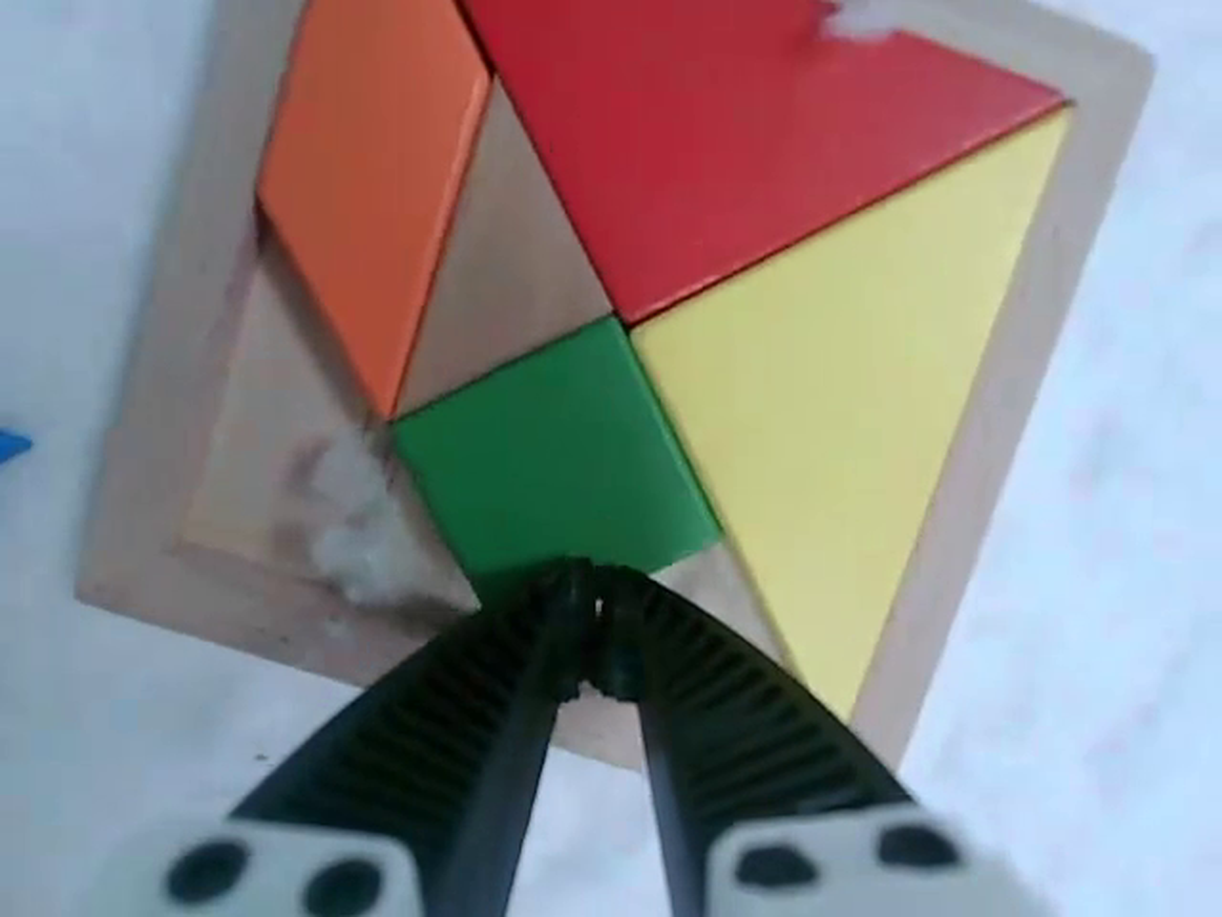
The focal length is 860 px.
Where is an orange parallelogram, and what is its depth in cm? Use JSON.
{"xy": [373, 182], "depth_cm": 11.0}
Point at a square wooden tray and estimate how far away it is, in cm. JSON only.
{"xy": [182, 325], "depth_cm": 11.3}
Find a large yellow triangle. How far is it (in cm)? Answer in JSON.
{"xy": [860, 404], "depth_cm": 11.9}
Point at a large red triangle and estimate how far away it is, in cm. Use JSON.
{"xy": [724, 132], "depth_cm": 11.2}
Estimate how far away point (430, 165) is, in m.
0.110
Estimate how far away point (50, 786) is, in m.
0.128
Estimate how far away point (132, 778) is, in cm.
12.9
